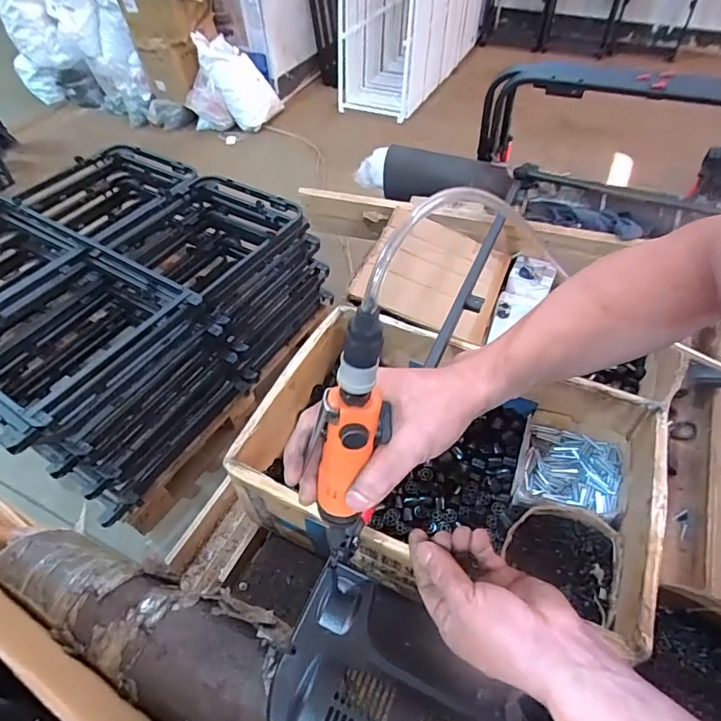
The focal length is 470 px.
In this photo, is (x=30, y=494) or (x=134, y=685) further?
(x=30, y=494)

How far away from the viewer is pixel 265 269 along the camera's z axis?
1586 mm

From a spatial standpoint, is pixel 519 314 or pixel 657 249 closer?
pixel 657 249

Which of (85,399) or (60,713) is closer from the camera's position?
(60,713)

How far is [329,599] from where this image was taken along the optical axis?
45.3 centimetres

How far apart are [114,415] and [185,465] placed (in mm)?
352

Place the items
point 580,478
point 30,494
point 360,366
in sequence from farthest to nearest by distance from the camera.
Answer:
1. point 30,494
2. point 580,478
3. point 360,366

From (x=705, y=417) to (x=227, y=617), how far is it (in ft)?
2.922

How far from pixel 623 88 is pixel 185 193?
4.740 feet

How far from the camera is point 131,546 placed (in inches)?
53.08

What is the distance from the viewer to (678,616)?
0.640 m

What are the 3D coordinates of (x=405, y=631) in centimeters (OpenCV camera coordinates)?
(6.3, 37.8, 65.6)

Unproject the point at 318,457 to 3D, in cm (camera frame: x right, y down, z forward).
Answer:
(-3.3, 7.7, 37.4)

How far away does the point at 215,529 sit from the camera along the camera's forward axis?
0.790 m

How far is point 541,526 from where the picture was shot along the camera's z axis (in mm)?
667

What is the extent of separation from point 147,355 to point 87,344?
24.28 inches

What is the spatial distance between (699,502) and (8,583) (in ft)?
3.239

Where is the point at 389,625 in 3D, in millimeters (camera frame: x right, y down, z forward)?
(41, 370, 657)

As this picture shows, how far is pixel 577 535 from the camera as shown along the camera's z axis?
650 mm

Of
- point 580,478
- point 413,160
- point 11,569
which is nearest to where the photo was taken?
point 11,569

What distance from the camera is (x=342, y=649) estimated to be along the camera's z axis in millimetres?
427

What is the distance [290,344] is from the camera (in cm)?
178.5

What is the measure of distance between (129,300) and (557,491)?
143.3 cm
